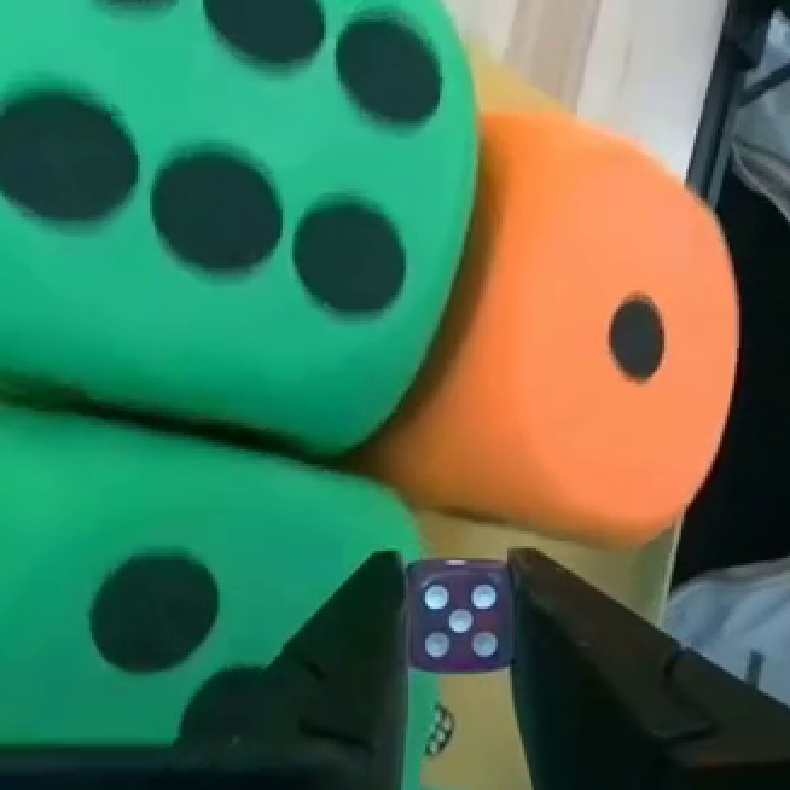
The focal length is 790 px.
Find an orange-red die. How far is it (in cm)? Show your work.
Location: (576, 339)
Edge pixels: (509, 524), (647, 152)
Apparent size = √((647 - 509)² + (524 - 152)²) = 397 px
Real size ≈ 8.0 cm
Depth = focal length × real size / apparent size = 790 × 8.0 / 397 = 15.9 cm
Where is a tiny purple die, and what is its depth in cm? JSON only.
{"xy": [460, 617], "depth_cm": 9.5}
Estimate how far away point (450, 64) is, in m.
0.119
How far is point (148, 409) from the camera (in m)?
0.106
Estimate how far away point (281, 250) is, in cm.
10.4
